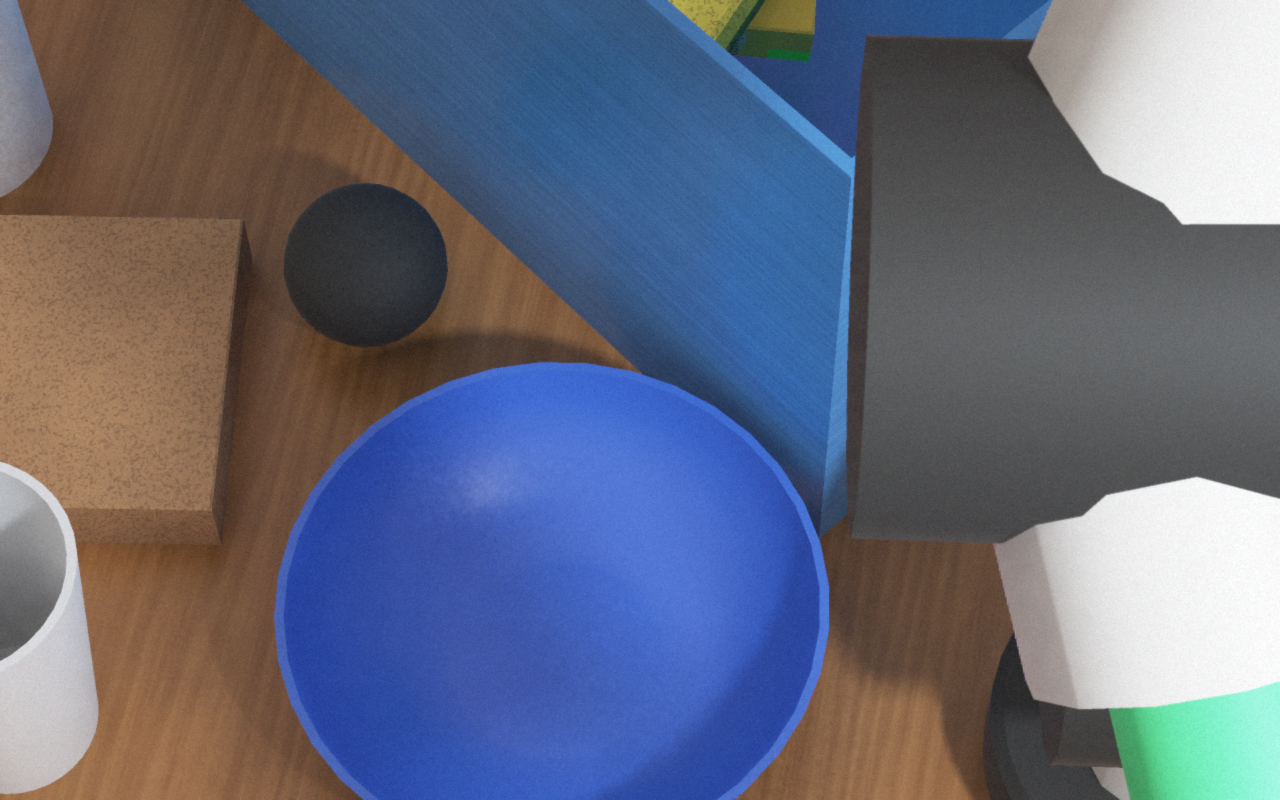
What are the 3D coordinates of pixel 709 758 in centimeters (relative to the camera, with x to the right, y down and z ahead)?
(2.2, 11.5, 98.0)

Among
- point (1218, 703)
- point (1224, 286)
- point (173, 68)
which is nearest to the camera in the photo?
point (1224, 286)

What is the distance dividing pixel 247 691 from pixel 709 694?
0.153 m

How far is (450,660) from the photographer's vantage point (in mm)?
1010

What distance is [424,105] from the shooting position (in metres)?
1.068

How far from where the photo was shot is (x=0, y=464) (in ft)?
3.044

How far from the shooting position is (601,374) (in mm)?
1014

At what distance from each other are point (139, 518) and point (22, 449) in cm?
4.6

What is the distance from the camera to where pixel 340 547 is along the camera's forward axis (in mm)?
1005

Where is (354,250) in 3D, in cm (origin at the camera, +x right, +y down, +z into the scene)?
(-9.6, -5.0, 102.9)

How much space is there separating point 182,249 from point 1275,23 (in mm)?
611

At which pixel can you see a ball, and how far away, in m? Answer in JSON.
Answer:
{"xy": [365, 265], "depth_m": 1.029}

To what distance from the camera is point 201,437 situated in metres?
1.026

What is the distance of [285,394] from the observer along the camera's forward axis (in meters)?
1.065

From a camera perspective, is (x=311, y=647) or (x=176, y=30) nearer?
(x=311, y=647)

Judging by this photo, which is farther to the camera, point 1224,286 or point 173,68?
point 173,68

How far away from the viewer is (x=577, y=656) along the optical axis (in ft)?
3.314

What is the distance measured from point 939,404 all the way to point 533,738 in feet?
1.575
